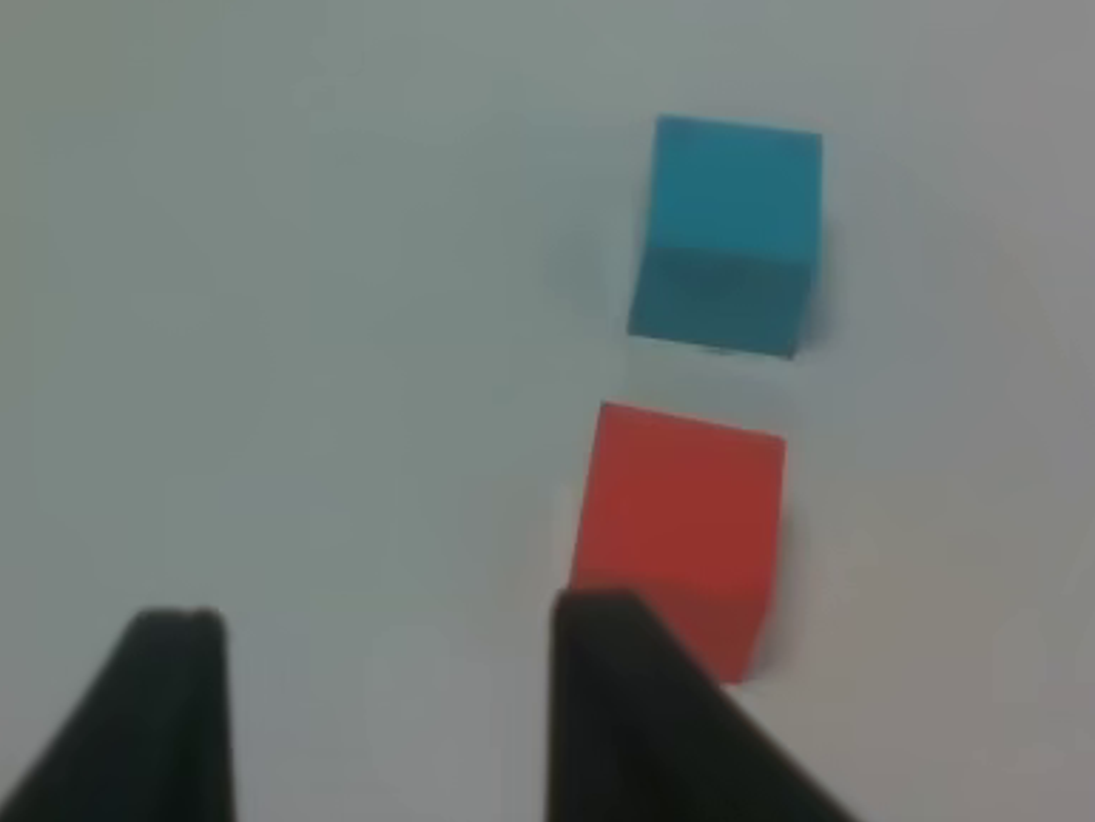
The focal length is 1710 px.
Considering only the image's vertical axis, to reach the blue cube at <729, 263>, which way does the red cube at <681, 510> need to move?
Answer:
Up.
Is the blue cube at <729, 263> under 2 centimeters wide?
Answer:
No.
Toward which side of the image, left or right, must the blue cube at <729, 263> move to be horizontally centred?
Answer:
Left.
